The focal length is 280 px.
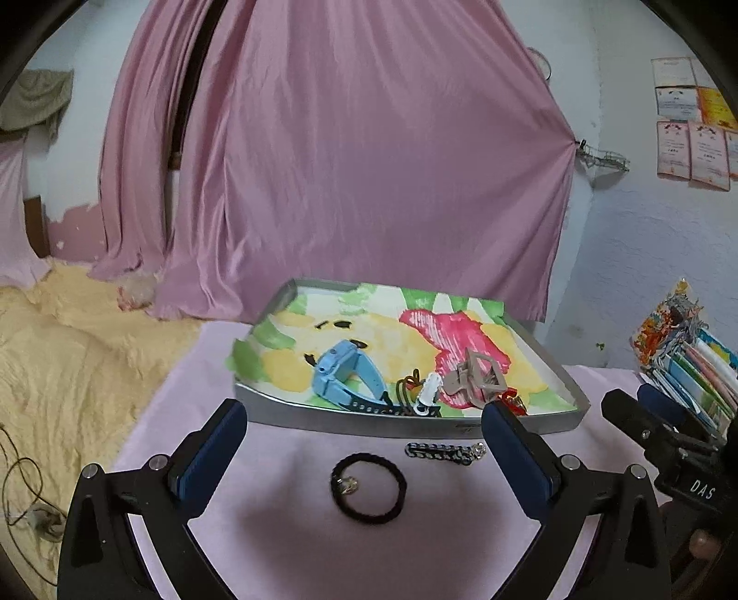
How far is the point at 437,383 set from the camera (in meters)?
0.24

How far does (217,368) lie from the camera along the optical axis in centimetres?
24.8

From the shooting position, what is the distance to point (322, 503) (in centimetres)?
15.3

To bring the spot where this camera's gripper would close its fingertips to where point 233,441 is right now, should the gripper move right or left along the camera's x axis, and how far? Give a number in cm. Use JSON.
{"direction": "left", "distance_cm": 4.9}

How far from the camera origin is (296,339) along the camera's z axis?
0.31 metres

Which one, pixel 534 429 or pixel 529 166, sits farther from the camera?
pixel 529 166

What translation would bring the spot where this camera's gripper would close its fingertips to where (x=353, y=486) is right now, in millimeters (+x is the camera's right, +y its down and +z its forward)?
(-7, 75, 37)

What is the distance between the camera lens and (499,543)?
133 mm

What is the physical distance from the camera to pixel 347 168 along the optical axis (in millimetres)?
872

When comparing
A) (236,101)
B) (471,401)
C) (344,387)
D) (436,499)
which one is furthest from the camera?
(236,101)

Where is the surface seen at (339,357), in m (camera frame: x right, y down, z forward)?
(-0.021, 0.028, 0.226)

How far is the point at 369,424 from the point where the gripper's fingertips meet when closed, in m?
0.08

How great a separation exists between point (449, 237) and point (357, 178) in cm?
39.9

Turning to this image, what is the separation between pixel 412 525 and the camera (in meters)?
0.15

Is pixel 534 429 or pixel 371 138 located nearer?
pixel 534 429

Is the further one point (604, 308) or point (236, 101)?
point (604, 308)

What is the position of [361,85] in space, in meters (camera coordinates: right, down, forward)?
(-0.012, -0.852, 0.759)

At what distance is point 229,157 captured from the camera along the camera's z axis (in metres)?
0.76

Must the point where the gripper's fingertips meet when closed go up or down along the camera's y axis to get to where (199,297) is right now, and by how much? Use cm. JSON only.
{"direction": "up", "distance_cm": 10.7}

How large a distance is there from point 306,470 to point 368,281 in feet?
2.90

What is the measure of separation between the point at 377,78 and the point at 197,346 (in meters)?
1.06

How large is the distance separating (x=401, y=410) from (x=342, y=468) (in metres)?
0.06

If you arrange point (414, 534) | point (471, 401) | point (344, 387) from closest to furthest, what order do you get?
point (414, 534) → point (344, 387) → point (471, 401)

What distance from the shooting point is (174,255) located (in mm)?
885

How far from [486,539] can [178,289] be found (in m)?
0.97

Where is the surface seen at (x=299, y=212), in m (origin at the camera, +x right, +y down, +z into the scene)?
(-0.222, -0.372, 0.894)

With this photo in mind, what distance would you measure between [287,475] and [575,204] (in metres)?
1.53
